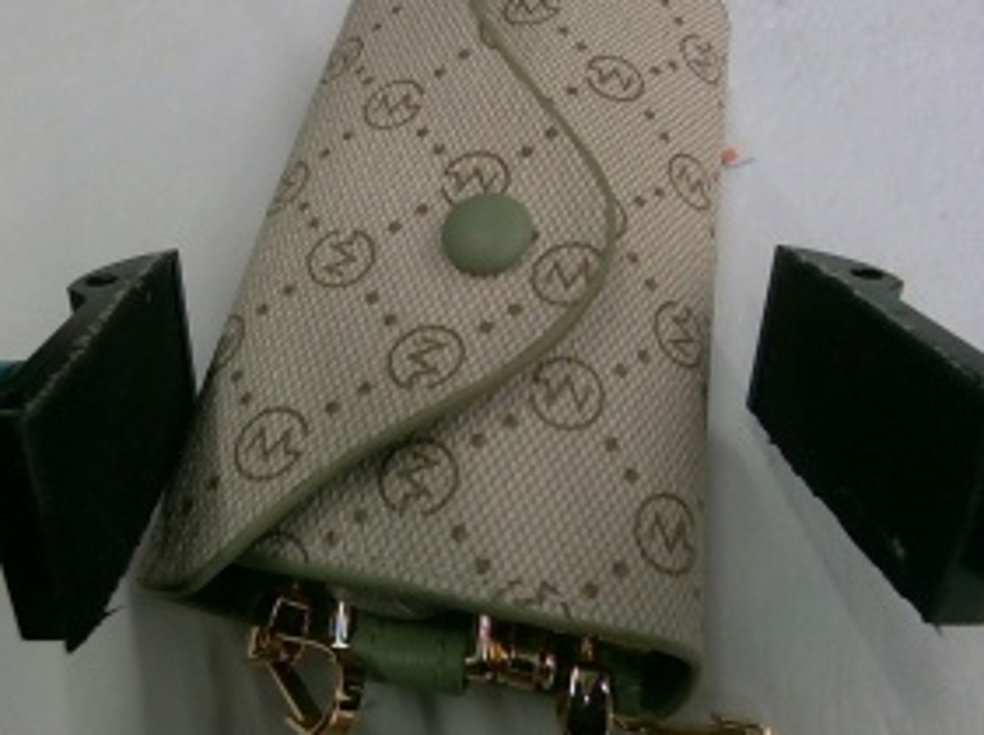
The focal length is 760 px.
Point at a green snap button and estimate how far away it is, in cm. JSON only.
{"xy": [488, 236], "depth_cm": 8.6}
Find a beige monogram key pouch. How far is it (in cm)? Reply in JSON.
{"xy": [446, 456], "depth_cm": 8.0}
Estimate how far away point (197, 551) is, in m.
0.082
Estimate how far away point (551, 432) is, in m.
0.081
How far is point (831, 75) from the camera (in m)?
0.137
